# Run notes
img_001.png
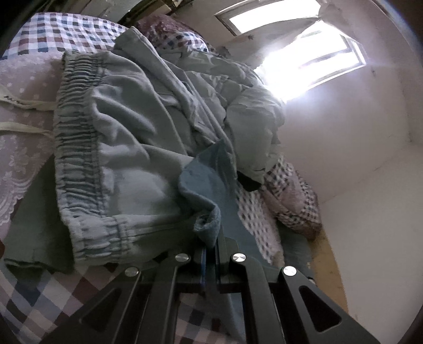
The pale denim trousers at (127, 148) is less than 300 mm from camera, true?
Yes
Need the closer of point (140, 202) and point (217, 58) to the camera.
Point (140, 202)
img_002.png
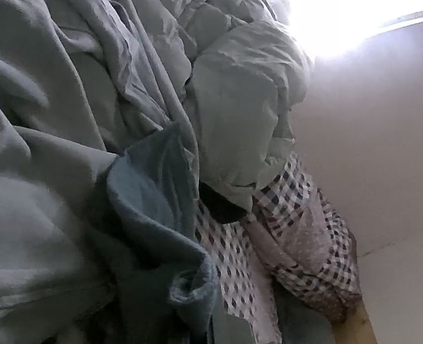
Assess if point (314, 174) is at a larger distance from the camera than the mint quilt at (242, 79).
Yes
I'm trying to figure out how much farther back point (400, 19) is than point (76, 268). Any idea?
952 mm
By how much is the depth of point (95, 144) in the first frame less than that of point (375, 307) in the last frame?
1170 mm
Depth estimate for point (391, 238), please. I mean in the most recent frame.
1594 mm
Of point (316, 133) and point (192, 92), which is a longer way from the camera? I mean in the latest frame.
Point (316, 133)
